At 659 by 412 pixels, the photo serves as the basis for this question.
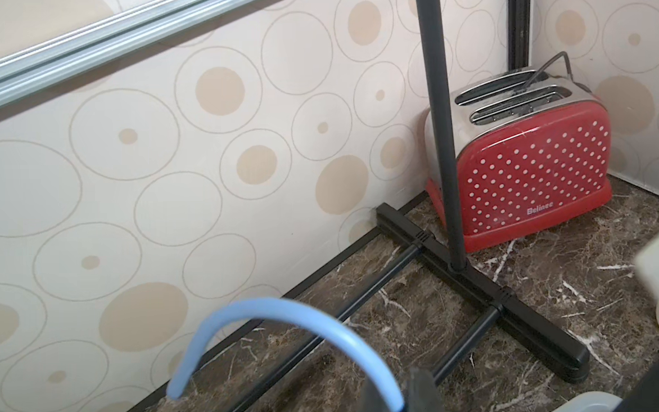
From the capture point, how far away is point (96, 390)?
60.8cm

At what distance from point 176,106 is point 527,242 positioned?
20.90 inches

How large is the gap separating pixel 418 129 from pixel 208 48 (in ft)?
1.246

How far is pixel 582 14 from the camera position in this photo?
561 millimetres

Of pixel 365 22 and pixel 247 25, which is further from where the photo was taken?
pixel 365 22

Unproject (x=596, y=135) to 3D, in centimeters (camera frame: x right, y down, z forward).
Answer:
(38.1, -9.3, 47.4)

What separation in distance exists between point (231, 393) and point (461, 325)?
331mm

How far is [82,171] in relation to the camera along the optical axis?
476mm

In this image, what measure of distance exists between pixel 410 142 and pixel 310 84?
235 mm

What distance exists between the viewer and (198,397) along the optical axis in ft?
1.935

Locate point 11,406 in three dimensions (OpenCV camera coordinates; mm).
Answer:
(-382, 228, 563)

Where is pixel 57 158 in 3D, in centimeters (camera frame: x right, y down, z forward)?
(-28.2, -5.0, 46.0)

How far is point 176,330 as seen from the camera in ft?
2.062

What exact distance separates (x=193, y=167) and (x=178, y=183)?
27 millimetres

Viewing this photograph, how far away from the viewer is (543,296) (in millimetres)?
498

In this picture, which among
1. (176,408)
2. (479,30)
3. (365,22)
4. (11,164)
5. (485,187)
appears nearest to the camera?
(11,164)

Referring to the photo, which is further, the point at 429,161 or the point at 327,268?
the point at 327,268

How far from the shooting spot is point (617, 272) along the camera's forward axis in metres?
0.480

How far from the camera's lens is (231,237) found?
605mm

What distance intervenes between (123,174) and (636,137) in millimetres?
793

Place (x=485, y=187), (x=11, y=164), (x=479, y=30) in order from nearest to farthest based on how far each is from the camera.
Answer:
(x=11, y=164) < (x=485, y=187) < (x=479, y=30)

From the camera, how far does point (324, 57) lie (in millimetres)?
542

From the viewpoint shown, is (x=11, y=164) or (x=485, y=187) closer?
(x=11, y=164)
